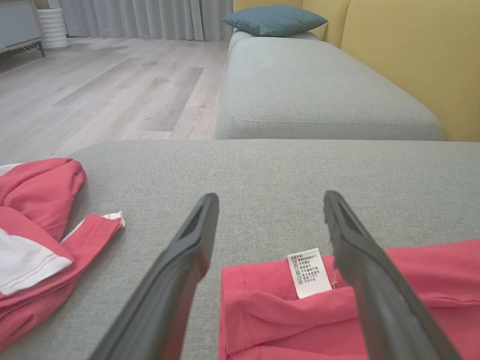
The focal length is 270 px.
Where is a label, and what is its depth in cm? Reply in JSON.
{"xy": [309, 273], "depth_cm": 20.0}
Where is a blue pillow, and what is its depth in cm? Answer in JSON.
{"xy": [275, 20], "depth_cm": 152.4}
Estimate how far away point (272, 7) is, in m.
1.687
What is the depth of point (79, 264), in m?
0.211
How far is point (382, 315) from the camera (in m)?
0.061
